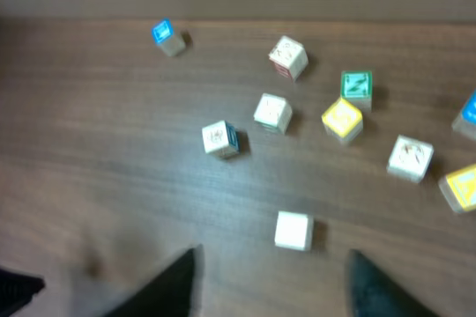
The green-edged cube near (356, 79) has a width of 2.9 centimetres.
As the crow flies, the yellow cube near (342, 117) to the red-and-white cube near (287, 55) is 9.9 centimetres.
